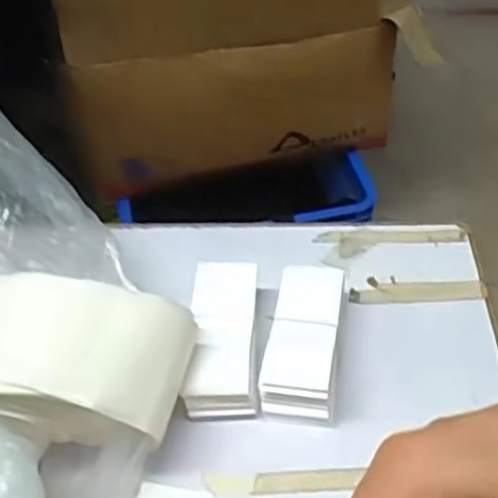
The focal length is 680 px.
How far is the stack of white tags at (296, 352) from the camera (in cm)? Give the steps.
Opposite edges: (307, 266), (294, 417)
Actual size ≈ 7.5 cm
Apparent size = √((307 − 294)² + (417 − 266)²) = 152 px
Depth = focal length × actual size / apparent size = 680 × 7.5 / 152 = 33.6 cm
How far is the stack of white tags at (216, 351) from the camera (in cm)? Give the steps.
Opposite edges: (218, 262), (220, 419)
Actual size ≈ 7.7 cm
Apparent size = √((220 − 218)² + (419 − 262)²) = 157 px
Depth = focal length × actual size / apparent size = 680 × 7.7 / 157 = 33.4 cm
